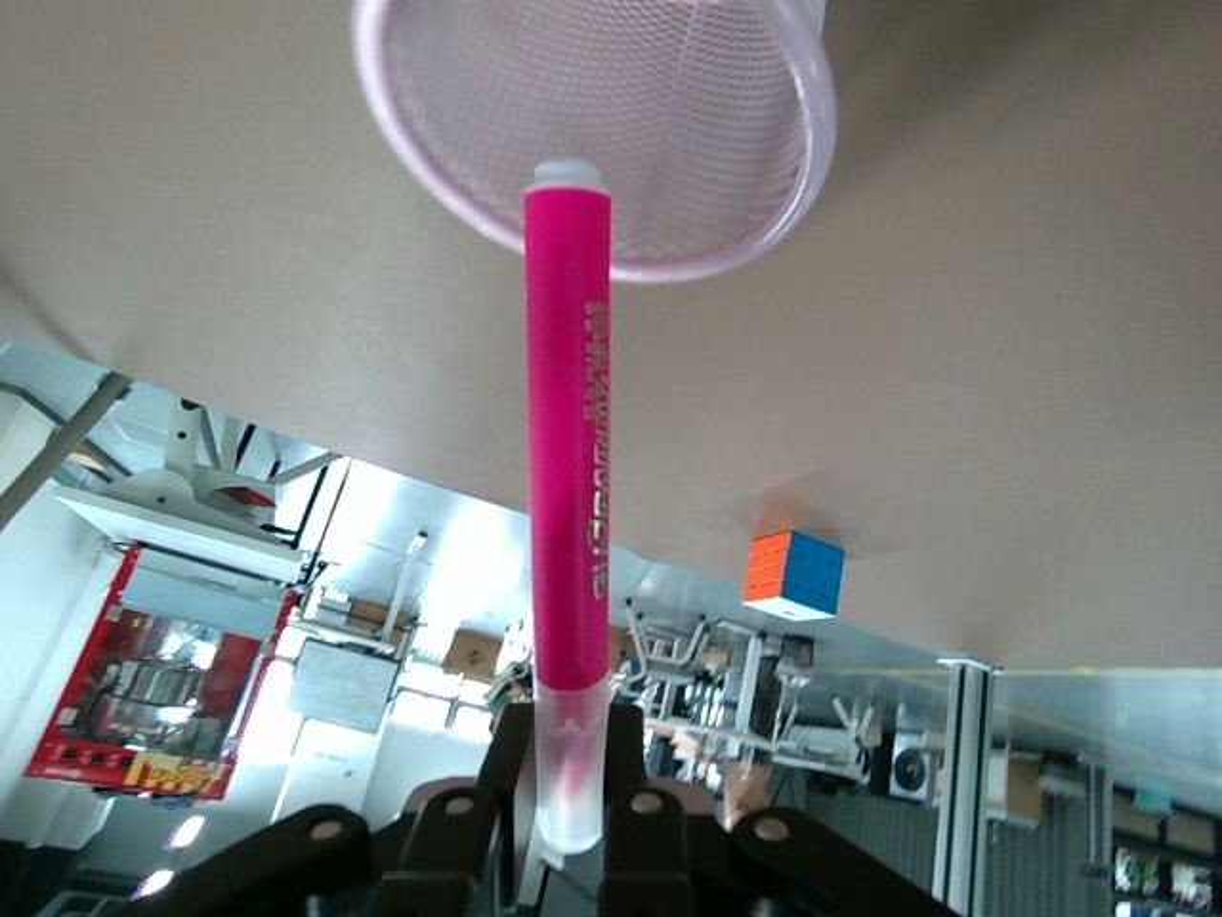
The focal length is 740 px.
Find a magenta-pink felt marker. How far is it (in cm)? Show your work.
Location: (569, 480)
Opposite edges: (567, 165), (567, 853)
Span in the image = 853 - 165 = 688 px
Physical span ≈ 13.0 cm
Distance = focal length · physical span / span in the image = 740 · 13.0 / 688 = 14.0 cm
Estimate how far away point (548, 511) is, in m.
0.13
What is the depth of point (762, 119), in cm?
17.6
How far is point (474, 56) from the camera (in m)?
0.16
